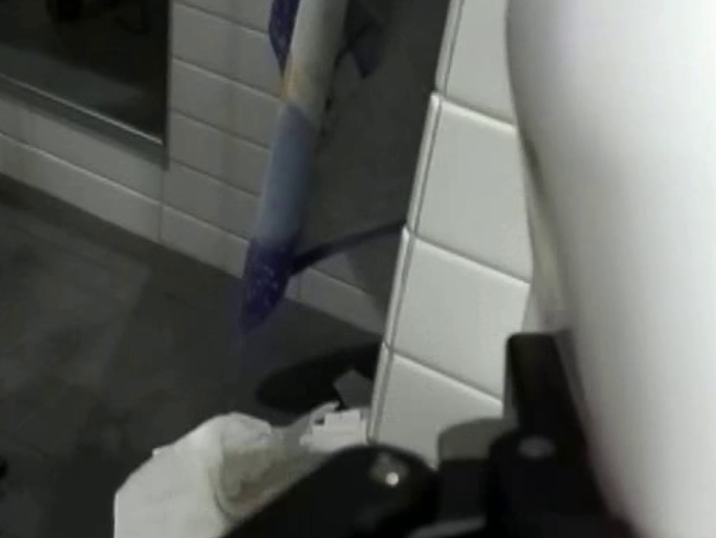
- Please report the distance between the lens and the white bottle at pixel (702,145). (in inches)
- 4.0 inches
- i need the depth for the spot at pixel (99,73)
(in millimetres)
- 1905 millimetres
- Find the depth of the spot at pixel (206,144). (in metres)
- 1.370 metres
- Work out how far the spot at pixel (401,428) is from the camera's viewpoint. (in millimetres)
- 564 millimetres
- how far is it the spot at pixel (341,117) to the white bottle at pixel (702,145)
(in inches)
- 38.5 inches
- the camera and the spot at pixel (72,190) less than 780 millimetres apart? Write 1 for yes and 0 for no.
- 0
